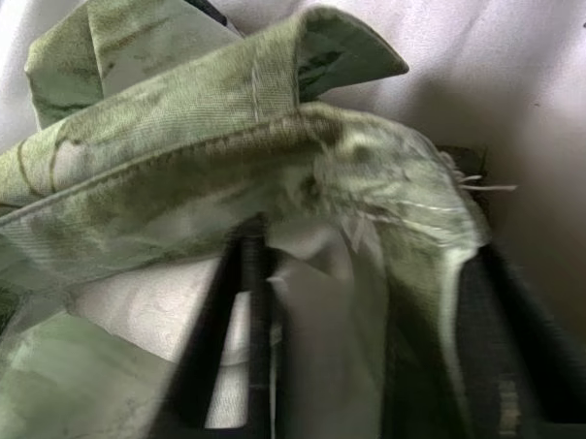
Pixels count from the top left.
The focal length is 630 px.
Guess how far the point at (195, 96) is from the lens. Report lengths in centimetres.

Around 11 centimetres

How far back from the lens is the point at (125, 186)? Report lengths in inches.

Around 5 inches

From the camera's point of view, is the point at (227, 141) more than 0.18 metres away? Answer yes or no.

No

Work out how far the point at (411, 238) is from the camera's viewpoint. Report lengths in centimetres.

Around 11 centimetres

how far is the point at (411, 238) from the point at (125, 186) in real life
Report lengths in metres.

Around 0.05 metres

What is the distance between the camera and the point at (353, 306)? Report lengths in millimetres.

Around 109 millimetres

